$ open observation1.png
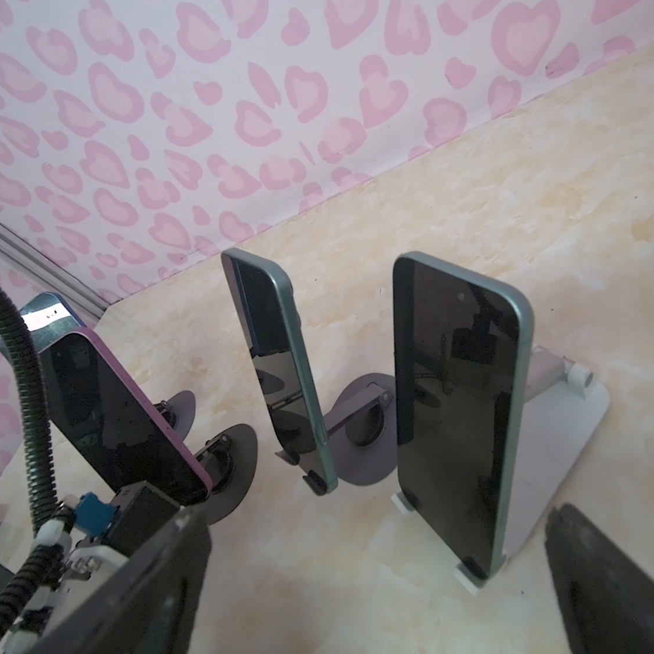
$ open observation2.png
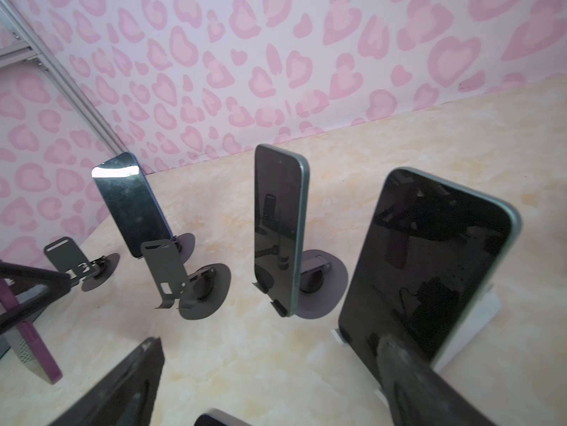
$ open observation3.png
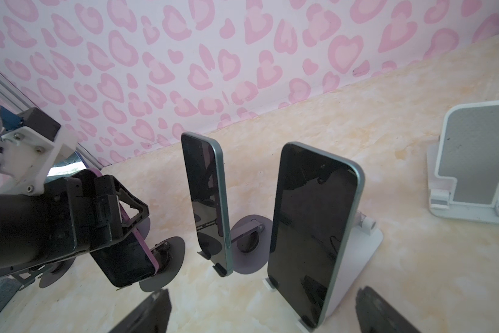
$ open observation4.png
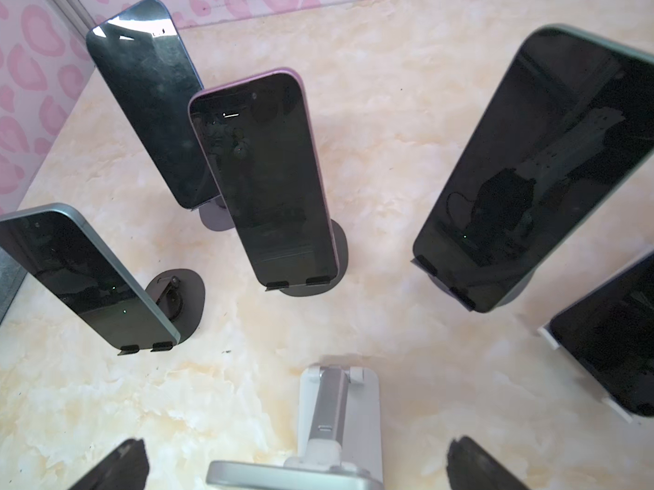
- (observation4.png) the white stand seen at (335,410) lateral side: Right.
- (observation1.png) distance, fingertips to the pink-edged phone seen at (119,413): 0.255 m.
